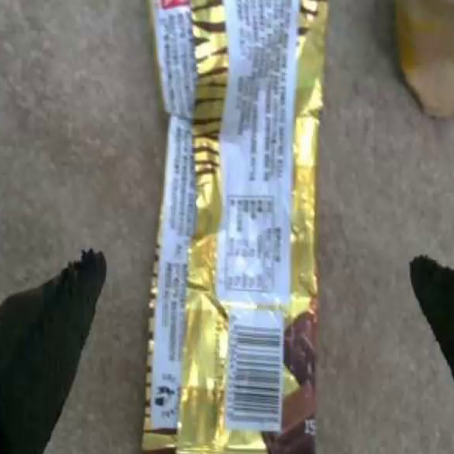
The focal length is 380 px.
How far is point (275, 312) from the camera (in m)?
0.17
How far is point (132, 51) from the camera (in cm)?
18.3
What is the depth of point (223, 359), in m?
0.17
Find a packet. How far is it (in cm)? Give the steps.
Location: (245, 434)
Opposite edges: (193, 234), (315, 237)
Size in the image = √((315 − 193)² + (237 − 234)²) = 122 px
Real size ≈ 5.5 cm
Distance = focal length × real size / size in the image = 380 × 5.5 / 122 = 17.1 cm
